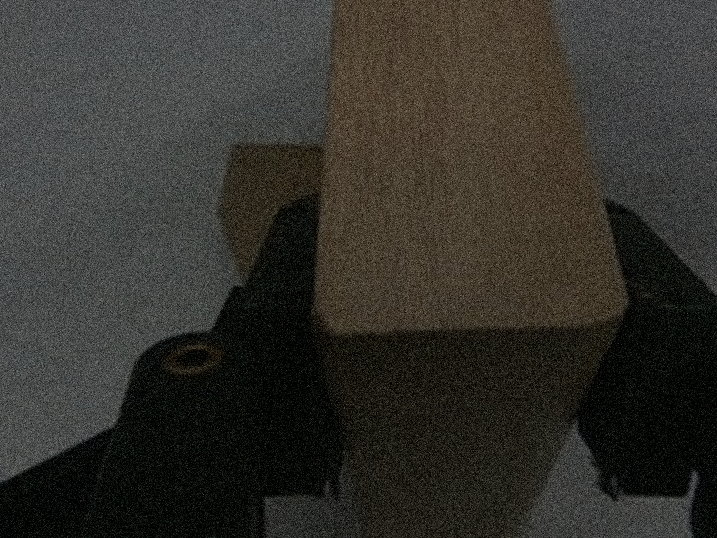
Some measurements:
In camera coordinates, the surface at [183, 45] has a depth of 27.8cm.
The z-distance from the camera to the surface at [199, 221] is 22.4cm.
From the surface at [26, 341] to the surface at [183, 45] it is 13.7cm.
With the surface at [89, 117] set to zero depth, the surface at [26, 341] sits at -5.3cm.
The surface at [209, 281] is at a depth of 21.0cm.
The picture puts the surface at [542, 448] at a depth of 8.2cm.
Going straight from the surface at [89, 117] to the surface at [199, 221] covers 7.1cm.
